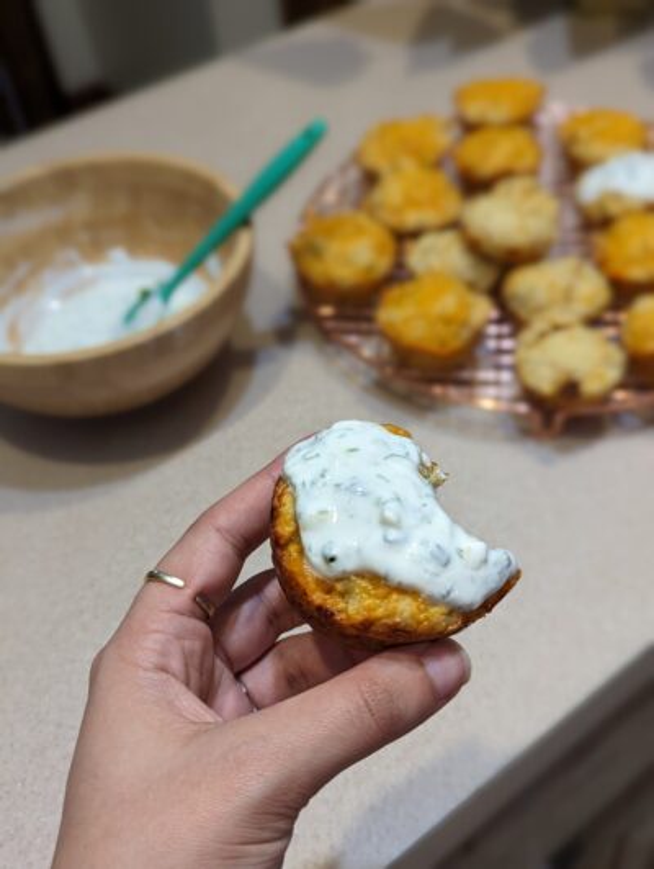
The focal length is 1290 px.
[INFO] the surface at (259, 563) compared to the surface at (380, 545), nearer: surface at (380, 545)
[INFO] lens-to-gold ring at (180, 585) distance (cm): 36.5
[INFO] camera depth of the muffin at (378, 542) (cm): 32.8
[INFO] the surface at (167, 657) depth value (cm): 35.4
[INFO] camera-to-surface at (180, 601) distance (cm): 36.4
